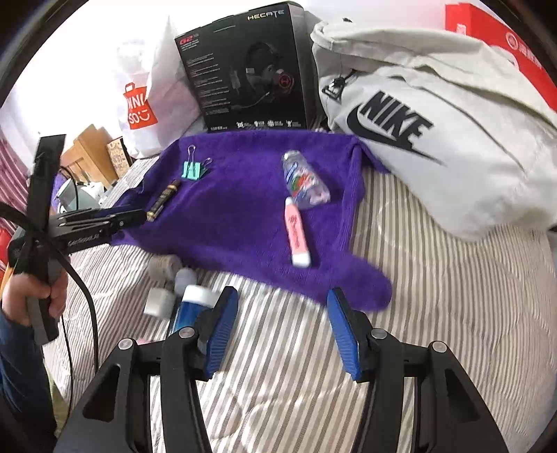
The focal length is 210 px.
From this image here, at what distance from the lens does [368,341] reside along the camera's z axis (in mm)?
73

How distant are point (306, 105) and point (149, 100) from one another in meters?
0.281

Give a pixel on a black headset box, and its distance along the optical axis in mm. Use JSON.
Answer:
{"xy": [247, 70], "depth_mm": 263}

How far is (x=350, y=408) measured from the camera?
12.4 cm

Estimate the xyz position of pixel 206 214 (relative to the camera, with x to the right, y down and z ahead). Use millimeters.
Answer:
(-97, -29, 260)

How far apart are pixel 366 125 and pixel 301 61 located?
0.149 meters

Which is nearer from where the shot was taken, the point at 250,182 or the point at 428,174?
the point at 428,174

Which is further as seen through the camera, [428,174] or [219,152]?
[219,152]

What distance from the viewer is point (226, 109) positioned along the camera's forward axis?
0.338 metres

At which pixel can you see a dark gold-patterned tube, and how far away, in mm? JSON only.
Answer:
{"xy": [163, 200], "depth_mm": 284}

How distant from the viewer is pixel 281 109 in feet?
1.037

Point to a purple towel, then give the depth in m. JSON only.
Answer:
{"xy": [236, 216], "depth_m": 0.249}

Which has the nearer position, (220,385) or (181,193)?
(220,385)

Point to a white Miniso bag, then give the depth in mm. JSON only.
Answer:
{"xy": [139, 108], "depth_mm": 279}

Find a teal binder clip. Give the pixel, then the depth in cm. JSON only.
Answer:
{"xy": [192, 171], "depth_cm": 30.4}

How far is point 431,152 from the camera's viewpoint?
157 mm

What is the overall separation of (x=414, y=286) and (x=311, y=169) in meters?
0.160

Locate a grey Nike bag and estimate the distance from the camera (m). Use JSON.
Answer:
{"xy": [435, 122], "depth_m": 0.141}

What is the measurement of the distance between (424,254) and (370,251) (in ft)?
0.197

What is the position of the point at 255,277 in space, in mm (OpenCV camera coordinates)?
(-25, 36, 191)

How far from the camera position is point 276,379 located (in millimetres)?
148

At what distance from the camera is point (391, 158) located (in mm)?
212

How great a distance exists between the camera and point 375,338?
2.84 inches
